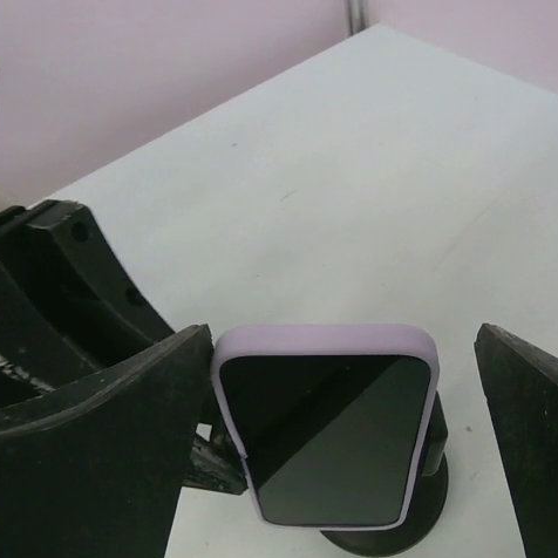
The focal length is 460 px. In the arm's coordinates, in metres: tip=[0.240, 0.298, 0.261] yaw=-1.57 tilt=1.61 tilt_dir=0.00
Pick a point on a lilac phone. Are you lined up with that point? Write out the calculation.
Lilac phone: pixel (326, 403)
Where the gripper would land if lowered straight down: (342, 336)
Error right in the image: about -0.008 m
Error up in the image: about -0.014 m
Image right, in the arm's axes = (cos(yaw), sin(yaw)) = (cos(-1.57), sin(-1.57)) = (0.001, -1.000)
Image up, in the arm's axes = (-sin(yaw), cos(yaw)) = (1.000, 0.001)
Move = error right * image right + error up * image up = -0.008 * (0.001, -1.000) + (-0.014) * (1.000, 0.001) = (-0.014, 0.008) m
New position = tip + move = (0.240, 0.298) + (-0.014, 0.008) = (0.226, 0.306) m
Distance to move = sqrt((-0.014)^2 + 0.008^2) = 0.016 m
Lined up (within 0.02 m)? 0.016 < 0.02, so yes
